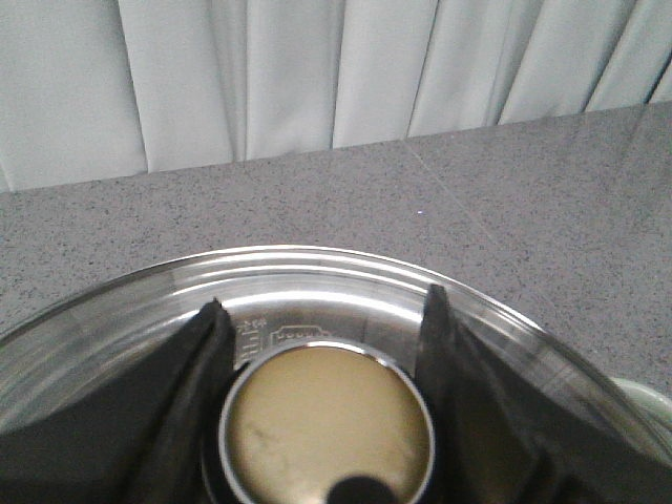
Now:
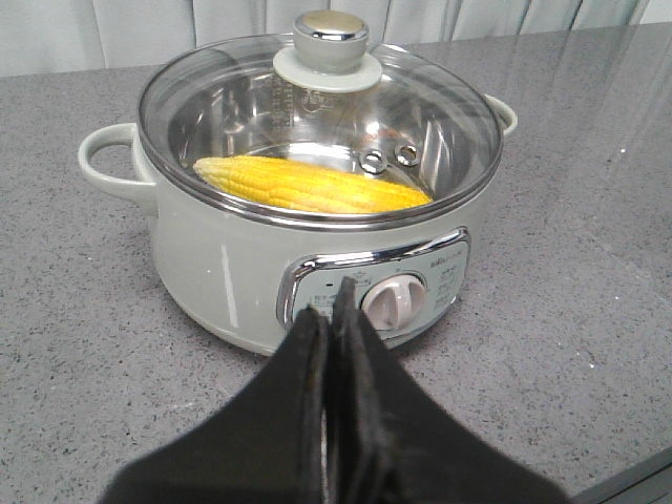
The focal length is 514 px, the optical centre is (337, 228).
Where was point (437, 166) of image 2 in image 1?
out of view
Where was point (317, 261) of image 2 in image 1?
out of view
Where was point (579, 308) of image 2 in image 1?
out of view
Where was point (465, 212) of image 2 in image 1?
out of view
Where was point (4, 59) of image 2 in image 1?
out of view
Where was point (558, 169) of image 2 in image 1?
out of view
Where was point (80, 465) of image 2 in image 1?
out of view
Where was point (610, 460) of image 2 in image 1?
out of view
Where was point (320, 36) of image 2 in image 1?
out of view
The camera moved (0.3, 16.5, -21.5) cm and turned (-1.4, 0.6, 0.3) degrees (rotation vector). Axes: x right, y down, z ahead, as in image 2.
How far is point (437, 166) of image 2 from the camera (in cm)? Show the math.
Same point in image 1: out of view, so can't triangulate
Depth by eye ~ 38.9 cm
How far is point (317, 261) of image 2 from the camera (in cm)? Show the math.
Same point in image 1: out of view, so can't triangulate
Depth by eye ~ 27.1 cm
